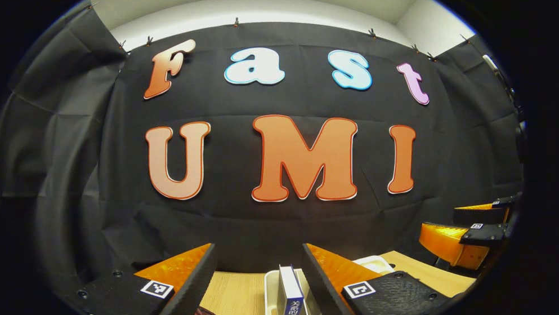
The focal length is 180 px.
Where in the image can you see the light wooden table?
(238,301)

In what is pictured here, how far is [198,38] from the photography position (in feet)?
1.876

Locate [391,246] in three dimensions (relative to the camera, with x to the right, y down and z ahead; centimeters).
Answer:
(47.8, 40.4, 55.2)

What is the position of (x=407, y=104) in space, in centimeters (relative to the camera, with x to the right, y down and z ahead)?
(54.6, -25.2, 59.0)

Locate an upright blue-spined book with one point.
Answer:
(290,308)

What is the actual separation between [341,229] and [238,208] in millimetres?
355

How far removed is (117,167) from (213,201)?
1.432 ft

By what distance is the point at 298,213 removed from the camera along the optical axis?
0.537 metres

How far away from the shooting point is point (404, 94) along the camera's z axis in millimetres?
590

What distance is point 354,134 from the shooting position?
560 millimetres

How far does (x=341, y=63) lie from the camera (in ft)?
1.894

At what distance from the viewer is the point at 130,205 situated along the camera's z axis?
0.489 m

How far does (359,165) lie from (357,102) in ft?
0.817

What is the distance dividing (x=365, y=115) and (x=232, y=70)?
0.497 metres

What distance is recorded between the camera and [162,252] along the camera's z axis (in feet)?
1.557

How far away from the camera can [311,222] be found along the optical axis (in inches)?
21.12
